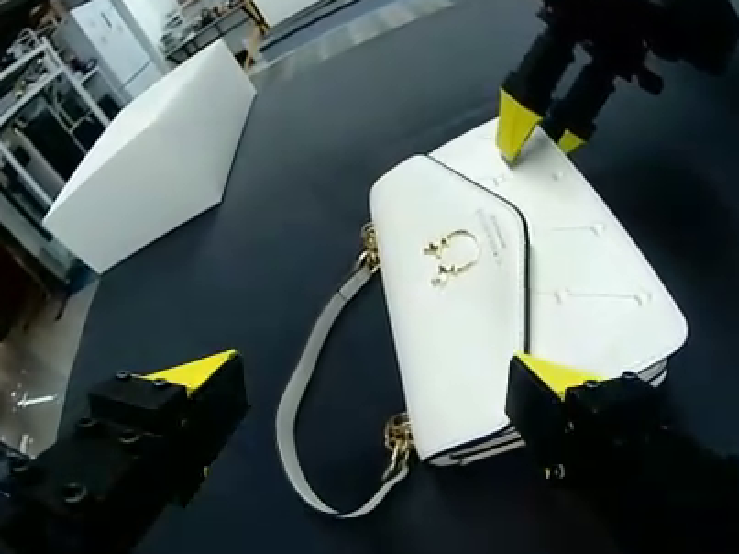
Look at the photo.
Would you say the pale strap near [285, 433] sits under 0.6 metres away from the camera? Yes.
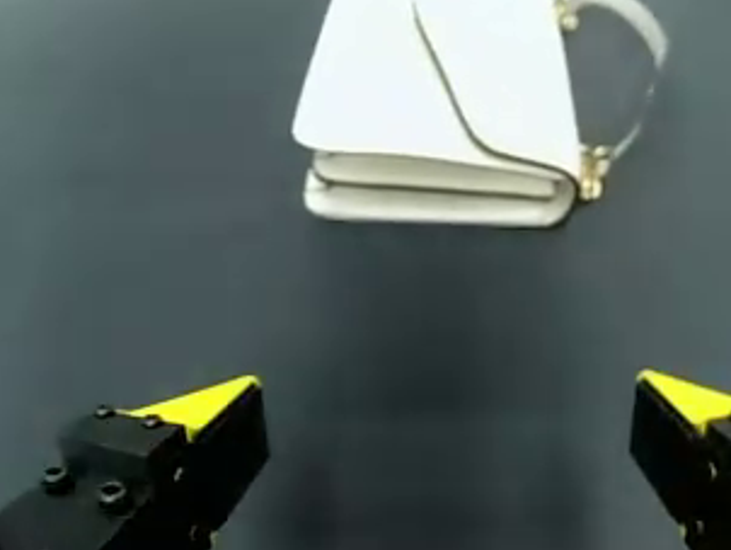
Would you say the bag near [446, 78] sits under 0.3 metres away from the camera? Yes.
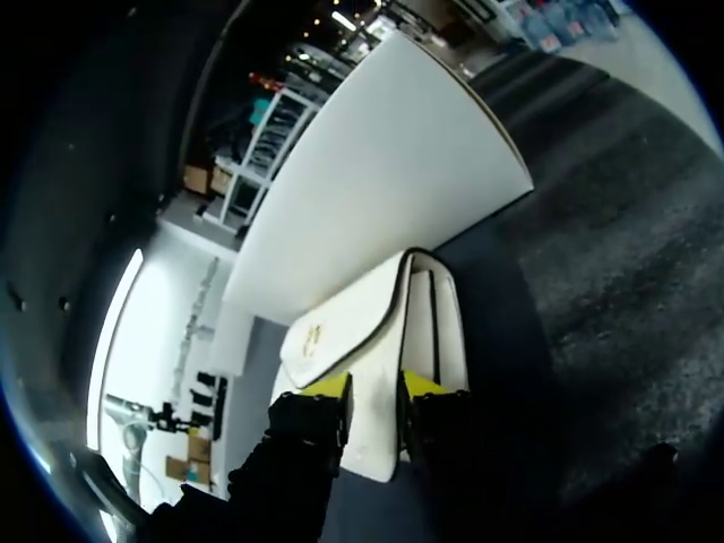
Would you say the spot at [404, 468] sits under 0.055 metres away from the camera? No.
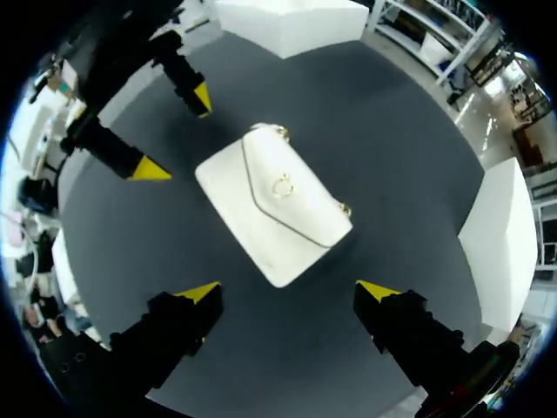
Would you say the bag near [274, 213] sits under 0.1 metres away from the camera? No.
